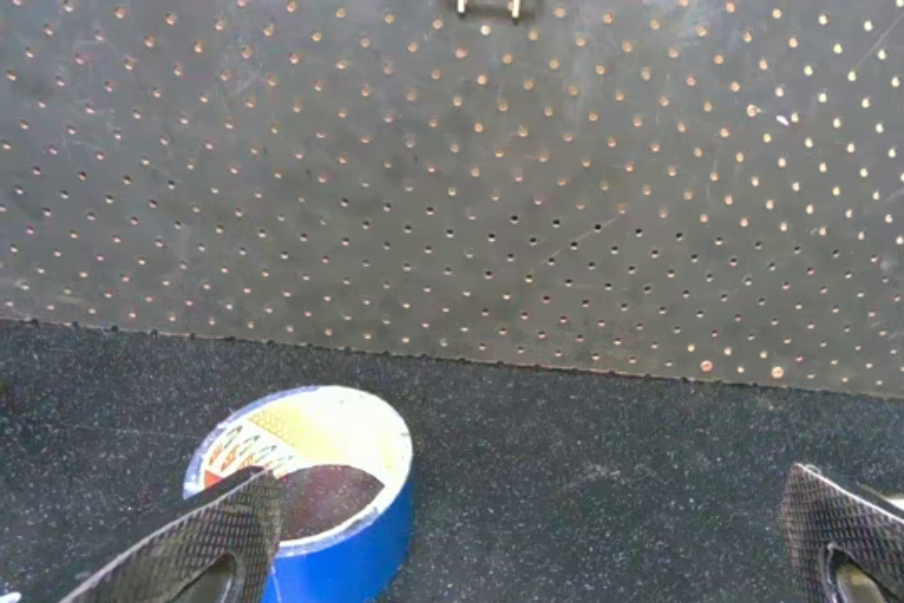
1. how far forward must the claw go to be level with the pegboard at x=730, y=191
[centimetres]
25.1 centimetres.
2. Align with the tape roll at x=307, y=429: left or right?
Left.
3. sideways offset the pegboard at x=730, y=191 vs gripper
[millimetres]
Right 114 millimetres.
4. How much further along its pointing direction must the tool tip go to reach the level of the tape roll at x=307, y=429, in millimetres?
136 millimetres.
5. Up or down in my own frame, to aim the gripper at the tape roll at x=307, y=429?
Down.
